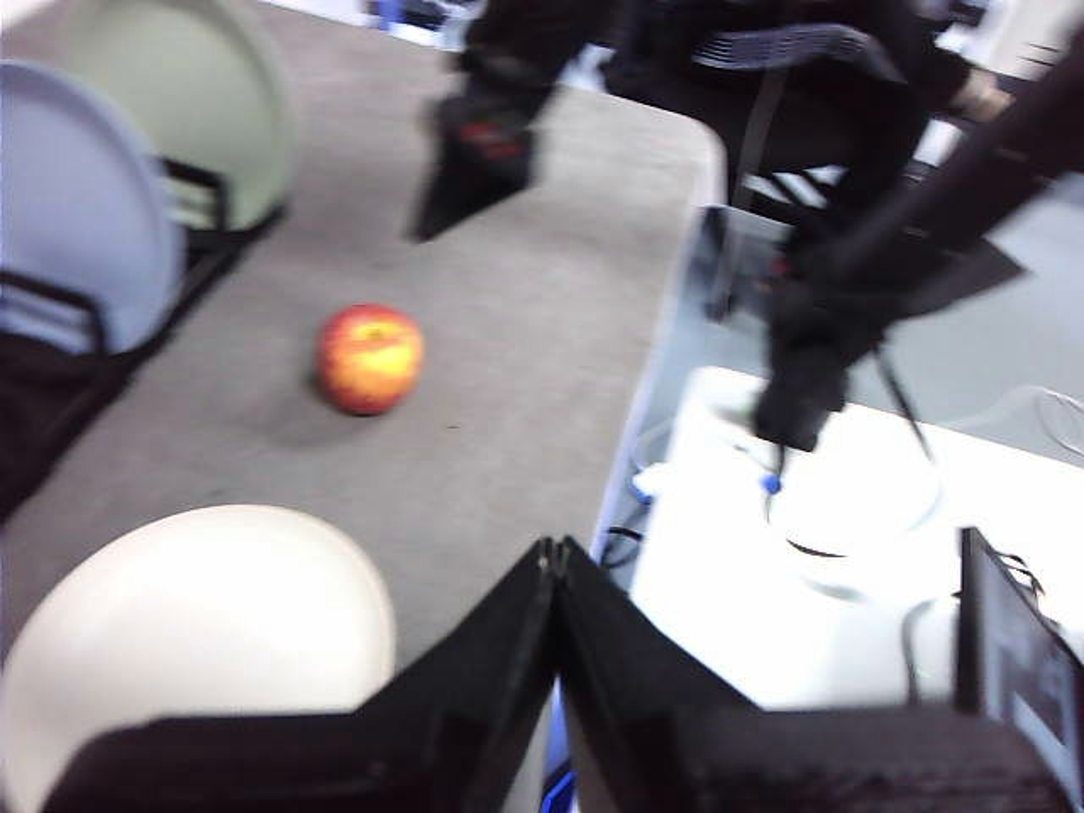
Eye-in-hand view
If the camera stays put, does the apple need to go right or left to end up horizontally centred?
Right
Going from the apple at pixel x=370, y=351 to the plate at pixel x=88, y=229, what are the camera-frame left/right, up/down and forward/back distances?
Left by 19.4cm, up by 8.4cm, forward by 0.0cm
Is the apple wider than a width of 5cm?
Yes
